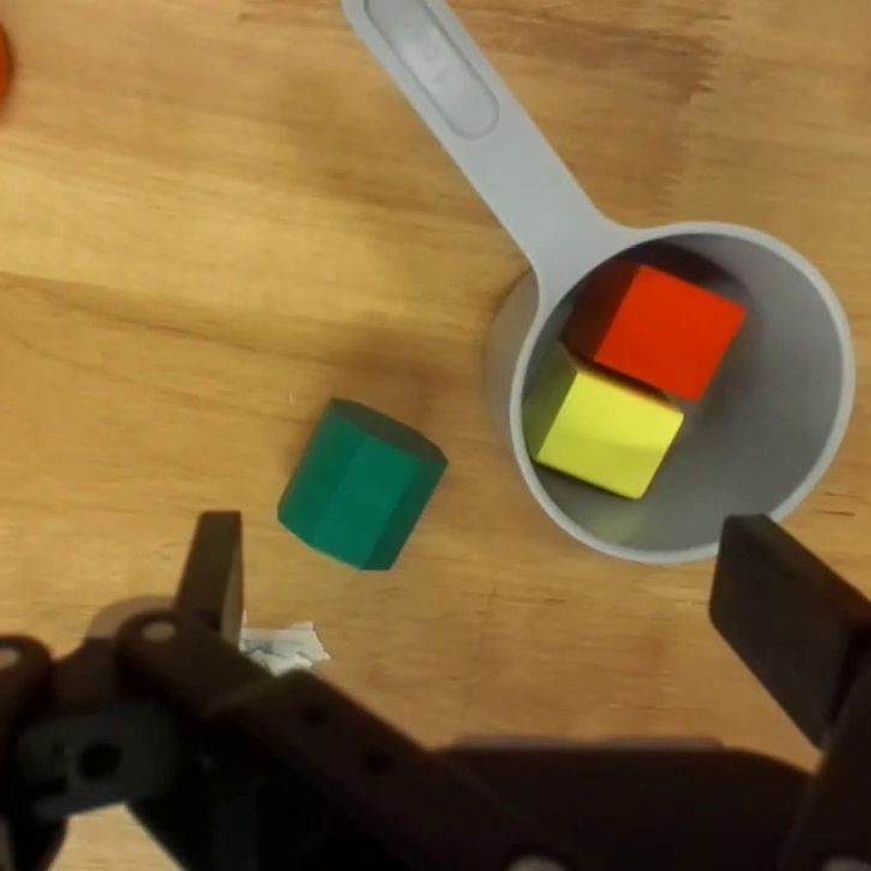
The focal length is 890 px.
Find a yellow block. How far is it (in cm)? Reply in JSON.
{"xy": [611, 430], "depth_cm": 24.6}
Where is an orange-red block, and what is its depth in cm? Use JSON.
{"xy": [670, 334], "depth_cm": 23.5}
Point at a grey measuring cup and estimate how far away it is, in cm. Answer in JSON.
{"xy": [779, 401], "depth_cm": 24.1}
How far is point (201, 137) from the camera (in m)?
0.25
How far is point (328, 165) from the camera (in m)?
0.26
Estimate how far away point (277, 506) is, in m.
0.28
